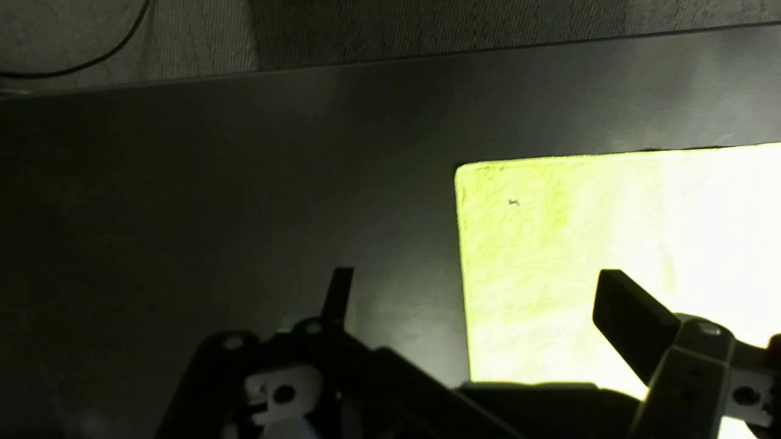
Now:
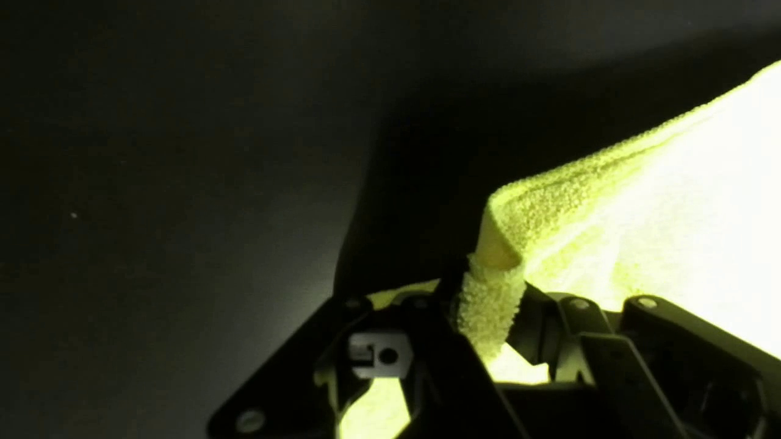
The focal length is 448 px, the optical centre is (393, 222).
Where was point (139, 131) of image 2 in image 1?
[290, 271]
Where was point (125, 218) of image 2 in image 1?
[290, 323]
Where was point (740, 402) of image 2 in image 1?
on the gripper
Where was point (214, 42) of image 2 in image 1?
[326, 212]
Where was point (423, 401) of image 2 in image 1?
on the gripper
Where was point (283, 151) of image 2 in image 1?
[378, 262]
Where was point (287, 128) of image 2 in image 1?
[378, 249]
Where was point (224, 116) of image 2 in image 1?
[339, 251]
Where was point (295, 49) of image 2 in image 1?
[374, 204]
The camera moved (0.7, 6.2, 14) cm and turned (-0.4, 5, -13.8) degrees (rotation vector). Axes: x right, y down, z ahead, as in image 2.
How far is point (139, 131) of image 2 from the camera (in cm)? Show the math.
Match in image 1: (290, 271)
Lens distortion: small
With the camera's turn undone = (290, 271) rotated by (0.4, -5, 13.8) degrees = (240, 238)
Shift in y = 238 - 131 = 107 px
Pixels from centre = 238 - 222 = 16 px
Depth = (focal length * move down - pixels from centre * move ahead) / shift = (448 * 6.2 - 16 * 14) / 107 = (2777.6 - 224) / 107 = 2553.6 / 107 = 23.9 cm
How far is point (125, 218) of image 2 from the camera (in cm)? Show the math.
Match in image 1: (290, 323)
Lens distortion: small
With the camera's turn undone = (290, 323) rotated by (0.4, -5, 13.8) degrees = (227, 289)
Shift in x = 227 - 125 = 102 px
Pixels from centre = 227 - 393 = -166 px
Depth = (focal length * move right - pixels from centre * move ahead) / shift = (448 * 0.7 - (-166) * 14) / 102 = (313.6 - (-2324)) / 102 = 2637.6 / 102 = 25.9 cm
